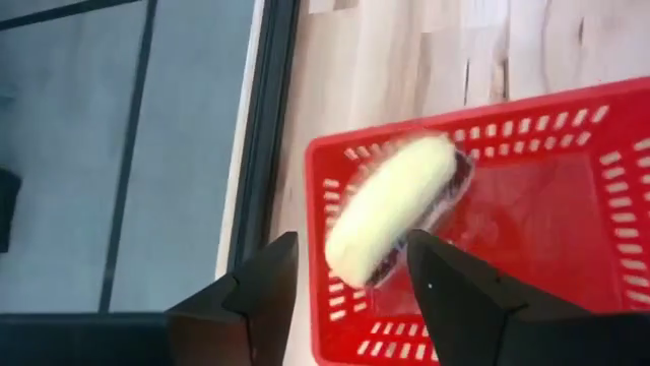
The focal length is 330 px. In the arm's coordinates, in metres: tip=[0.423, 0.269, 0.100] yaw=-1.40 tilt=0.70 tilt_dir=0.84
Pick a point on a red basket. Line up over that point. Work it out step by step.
Red basket: at (551, 211)
Spot straight below the gripper: (389, 244)
Error right in the image ~ 0.069 m
Error up in the image ~ 0.017 m
Image right, in the arm's axes = (cos(yaw), sin(yaw)) = (cos(-1.40), sin(-1.40)) = (0.170, -0.985)
Image up, in the arm's axes = (-sin(yaw), cos(yaw)) = (0.985, 0.170)
Move = error right * image right + error up * image up = 0.069 * (0.170, -0.985) + 0.017 * (0.985, 0.170) = (0.028, -0.065) m
New position = tip + move = (0.423, 0.269) + (0.028, -0.065) = (0.451, 0.204) m
Distance to move = sqrt(0.028**2 + (-0.065)**2) = 0.071 m
Lined up already (within 0.02 m)? 0.071 >= 0.02, so no
